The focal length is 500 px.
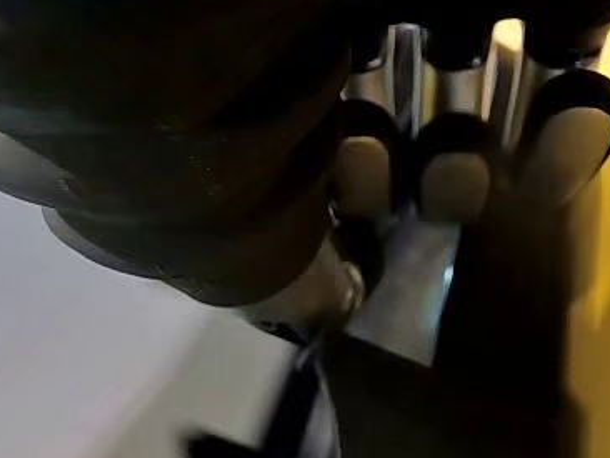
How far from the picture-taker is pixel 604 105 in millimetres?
90

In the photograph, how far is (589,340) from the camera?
0.117 meters

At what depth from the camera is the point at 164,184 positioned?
64 mm

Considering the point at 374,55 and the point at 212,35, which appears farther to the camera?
the point at 374,55

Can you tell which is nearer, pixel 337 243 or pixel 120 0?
pixel 120 0

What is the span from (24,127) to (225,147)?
2.1 cm

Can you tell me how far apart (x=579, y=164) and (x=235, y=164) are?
0.249 ft

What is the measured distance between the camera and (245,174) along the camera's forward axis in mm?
67

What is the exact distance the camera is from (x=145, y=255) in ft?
0.260

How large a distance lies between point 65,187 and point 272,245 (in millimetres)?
30

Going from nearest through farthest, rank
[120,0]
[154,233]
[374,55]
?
[120,0]
[154,233]
[374,55]

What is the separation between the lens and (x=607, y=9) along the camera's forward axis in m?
0.081

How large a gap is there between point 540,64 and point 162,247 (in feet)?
0.255

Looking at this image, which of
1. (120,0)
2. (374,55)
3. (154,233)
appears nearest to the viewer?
(120,0)

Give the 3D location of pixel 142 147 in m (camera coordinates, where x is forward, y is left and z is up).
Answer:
(0.059, 0.018, 0.009)

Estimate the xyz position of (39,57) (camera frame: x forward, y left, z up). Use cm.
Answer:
(5.0, 2.4, 1.6)

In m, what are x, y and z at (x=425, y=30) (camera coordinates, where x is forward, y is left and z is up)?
(0.100, -0.025, 0.041)

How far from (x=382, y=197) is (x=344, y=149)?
0.051 feet

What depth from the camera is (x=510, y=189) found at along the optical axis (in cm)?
11.4

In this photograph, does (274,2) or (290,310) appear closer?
(274,2)

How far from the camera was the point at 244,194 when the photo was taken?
0.231ft

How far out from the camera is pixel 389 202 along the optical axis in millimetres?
114
